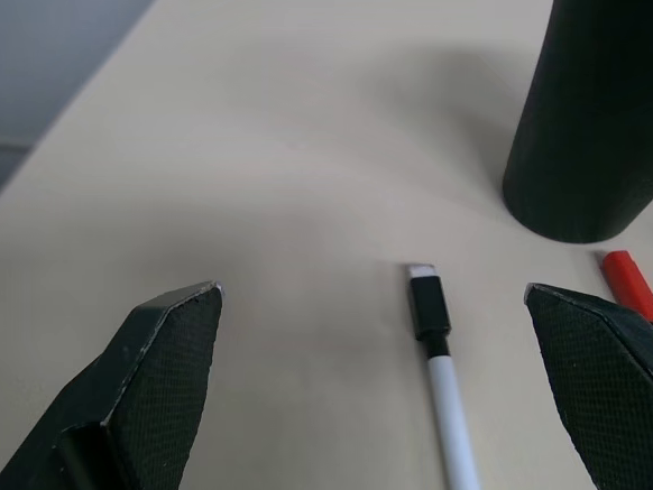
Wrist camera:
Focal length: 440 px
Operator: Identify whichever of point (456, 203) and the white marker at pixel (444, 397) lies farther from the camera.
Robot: Point (456, 203)
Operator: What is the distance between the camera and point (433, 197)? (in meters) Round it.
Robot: 0.21 m
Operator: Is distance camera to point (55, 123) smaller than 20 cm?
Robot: No
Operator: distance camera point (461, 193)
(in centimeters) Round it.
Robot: 21 cm
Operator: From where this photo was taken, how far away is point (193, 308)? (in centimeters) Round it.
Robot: 9 cm
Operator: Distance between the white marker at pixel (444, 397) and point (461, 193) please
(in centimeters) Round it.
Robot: 10 cm
